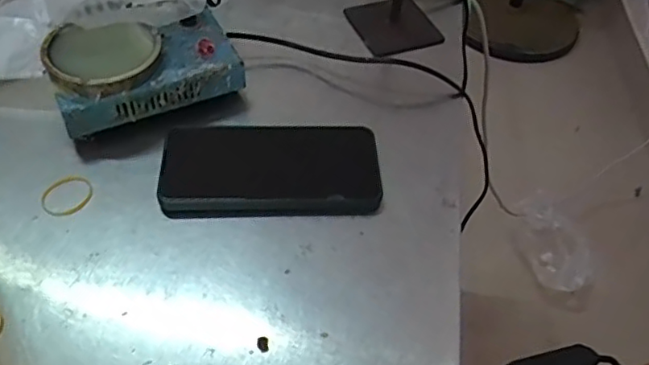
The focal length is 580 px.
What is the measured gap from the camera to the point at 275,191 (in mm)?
457

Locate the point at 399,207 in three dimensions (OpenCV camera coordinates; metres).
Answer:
(0.059, 0.020, 0.454)

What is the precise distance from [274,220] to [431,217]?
0.12 meters

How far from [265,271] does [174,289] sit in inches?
2.50

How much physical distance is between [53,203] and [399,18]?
0.37 metres

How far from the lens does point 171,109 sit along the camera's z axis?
0.49 m

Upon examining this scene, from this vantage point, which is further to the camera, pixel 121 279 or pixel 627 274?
pixel 627 274

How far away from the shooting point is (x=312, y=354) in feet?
1.23

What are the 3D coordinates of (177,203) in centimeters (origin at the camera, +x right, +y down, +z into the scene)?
(-11.2, 1.6, 44.2)

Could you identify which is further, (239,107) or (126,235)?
(239,107)

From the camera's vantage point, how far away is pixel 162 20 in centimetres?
50.9

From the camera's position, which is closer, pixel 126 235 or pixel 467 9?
pixel 126 235

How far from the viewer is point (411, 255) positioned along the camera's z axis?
43.2cm

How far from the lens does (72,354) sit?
1.209ft

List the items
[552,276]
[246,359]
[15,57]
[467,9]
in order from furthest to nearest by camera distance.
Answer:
[552,276] > [467,9] > [15,57] > [246,359]

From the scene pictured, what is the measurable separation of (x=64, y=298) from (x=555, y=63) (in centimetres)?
212.2

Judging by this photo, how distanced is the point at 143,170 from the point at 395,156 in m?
0.22

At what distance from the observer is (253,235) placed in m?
0.43

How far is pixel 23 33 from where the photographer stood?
498 millimetres

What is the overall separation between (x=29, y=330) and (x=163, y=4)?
28.5 cm

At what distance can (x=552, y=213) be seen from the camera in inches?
51.52

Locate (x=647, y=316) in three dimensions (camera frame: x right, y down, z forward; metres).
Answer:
(0.736, 0.305, 1.324)

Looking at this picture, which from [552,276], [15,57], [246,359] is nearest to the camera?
[246,359]
